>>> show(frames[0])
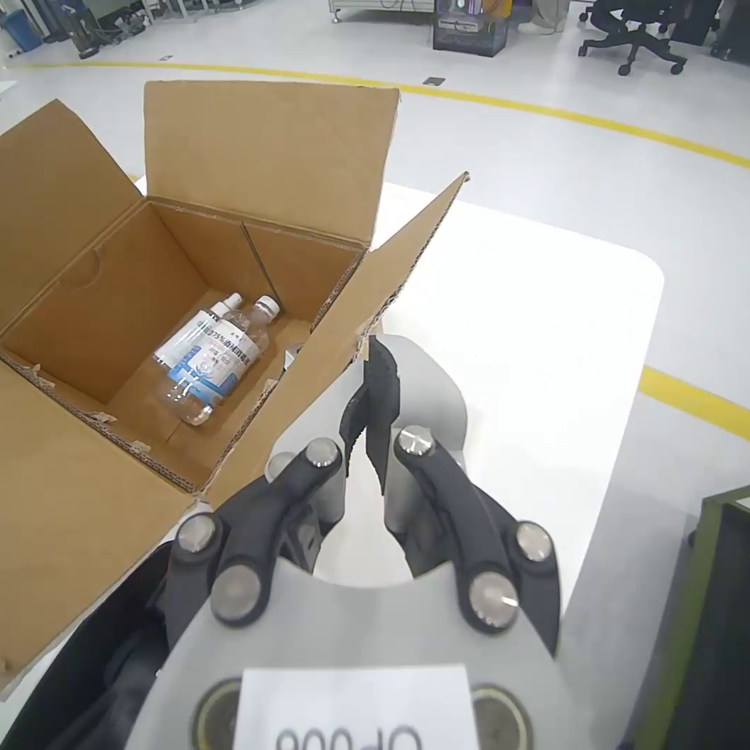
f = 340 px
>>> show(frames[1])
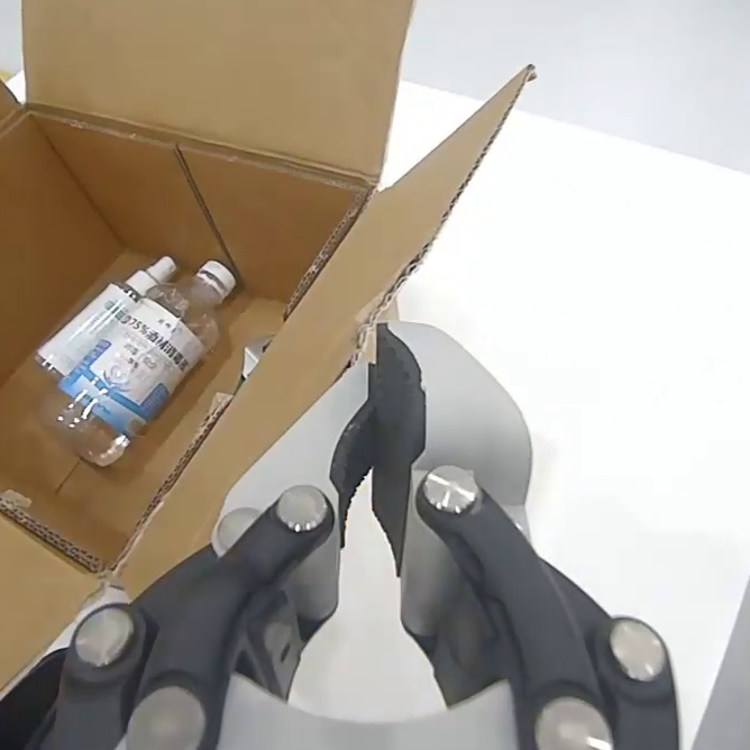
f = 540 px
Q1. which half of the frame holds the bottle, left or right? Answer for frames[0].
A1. left

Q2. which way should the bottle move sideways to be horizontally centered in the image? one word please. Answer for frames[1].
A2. right

